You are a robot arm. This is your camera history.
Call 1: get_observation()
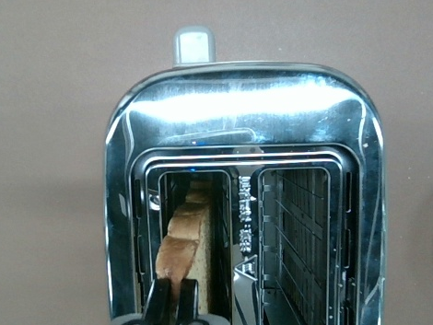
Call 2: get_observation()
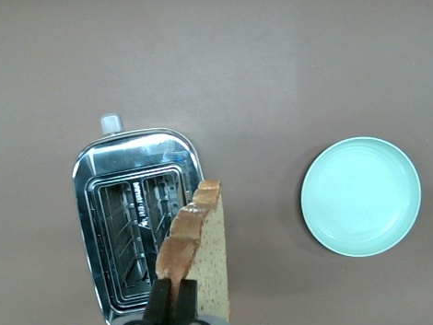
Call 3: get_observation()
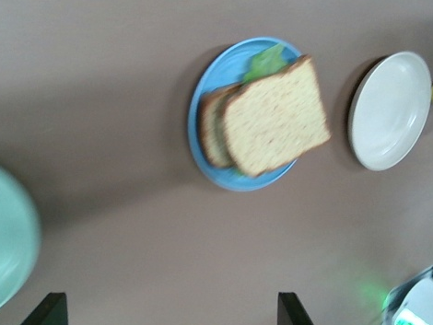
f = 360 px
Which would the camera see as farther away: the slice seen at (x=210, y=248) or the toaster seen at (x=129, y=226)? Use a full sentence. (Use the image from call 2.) Of the slice seen at (x=210, y=248) and the toaster seen at (x=129, y=226), the one sitting further away is the toaster.
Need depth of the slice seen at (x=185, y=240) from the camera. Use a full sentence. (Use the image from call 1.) Measured from the camera, the slice seen at (x=185, y=240) is 0.167 m away.
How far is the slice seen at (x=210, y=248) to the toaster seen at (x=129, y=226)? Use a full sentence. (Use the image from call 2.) The estimated distance from the toaster seen at (x=129, y=226) to the slice seen at (x=210, y=248) is 0.270 m.
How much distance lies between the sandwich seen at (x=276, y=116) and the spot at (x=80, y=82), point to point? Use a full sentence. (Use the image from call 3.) The segment joining the sandwich seen at (x=276, y=116) and the spot at (x=80, y=82) has a length of 0.229 m.
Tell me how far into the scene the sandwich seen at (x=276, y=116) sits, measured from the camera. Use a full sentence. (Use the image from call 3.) Along the camera's viewing axis, the sandwich seen at (x=276, y=116) is 0.441 m out.
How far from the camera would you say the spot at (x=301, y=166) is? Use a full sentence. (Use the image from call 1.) The spot at (x=301, y=166) lies at roughly 0.187 m from the camera.
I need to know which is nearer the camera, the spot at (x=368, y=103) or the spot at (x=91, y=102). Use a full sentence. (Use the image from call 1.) The nearer to the camera, of the spot at (x=368, y=103) and the spot at (x=91, y=102), is the spot at (x=368, y=103).
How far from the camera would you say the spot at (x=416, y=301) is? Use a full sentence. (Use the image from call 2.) The camera sees the spot at (x=416, y=301) at a depth of 0.637 m.
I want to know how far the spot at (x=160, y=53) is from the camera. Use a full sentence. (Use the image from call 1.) The distance from the camera to the spot at (x=160, y=53) is 0.354 m.
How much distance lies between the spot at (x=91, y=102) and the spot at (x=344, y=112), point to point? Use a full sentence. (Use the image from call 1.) The vector from the spot at (x=91, y=102) to the spot at (x=344, y=112) has a length of 0.259 m.
